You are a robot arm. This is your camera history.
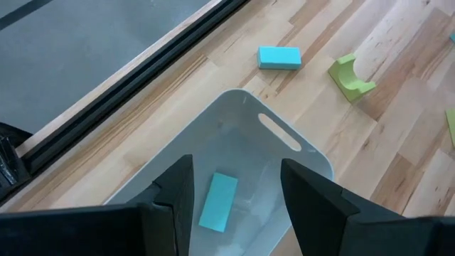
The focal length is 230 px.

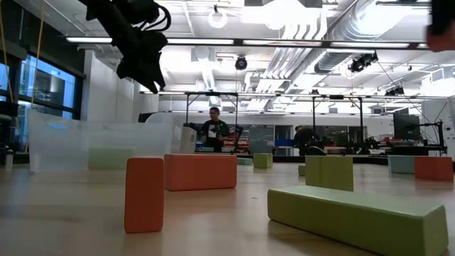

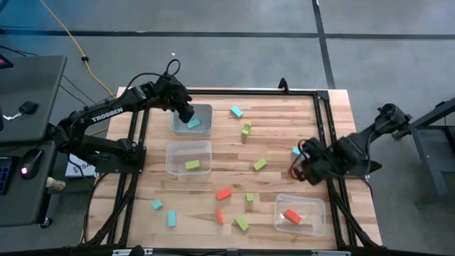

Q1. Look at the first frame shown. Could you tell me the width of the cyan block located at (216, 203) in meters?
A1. About 0.030 m

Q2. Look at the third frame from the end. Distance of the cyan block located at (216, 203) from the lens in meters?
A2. About 0.259 m

